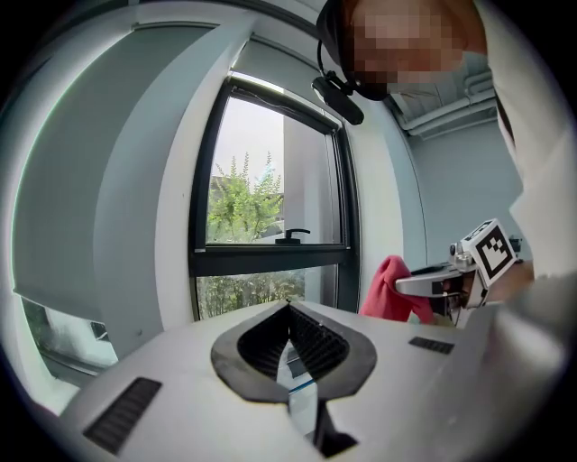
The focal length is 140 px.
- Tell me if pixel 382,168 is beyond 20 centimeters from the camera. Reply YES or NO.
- YES
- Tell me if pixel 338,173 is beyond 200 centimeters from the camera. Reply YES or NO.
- NO
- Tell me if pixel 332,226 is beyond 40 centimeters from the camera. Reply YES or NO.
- YES
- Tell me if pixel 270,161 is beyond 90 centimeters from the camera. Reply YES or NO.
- NO
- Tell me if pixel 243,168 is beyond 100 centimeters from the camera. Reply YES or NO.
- NO
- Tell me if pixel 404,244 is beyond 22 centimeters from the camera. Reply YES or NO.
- YES
